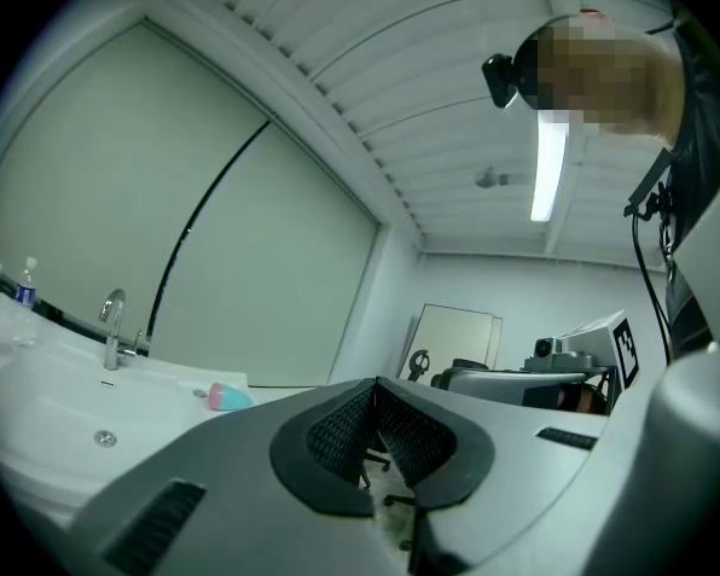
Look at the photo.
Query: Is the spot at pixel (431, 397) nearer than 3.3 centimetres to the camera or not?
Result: no
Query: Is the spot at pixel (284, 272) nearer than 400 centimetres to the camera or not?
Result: yes
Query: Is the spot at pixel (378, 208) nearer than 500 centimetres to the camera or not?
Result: yes
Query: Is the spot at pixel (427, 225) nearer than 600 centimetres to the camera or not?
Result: yes
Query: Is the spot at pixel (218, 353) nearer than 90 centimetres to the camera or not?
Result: no
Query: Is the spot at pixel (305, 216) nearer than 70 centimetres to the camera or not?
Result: no
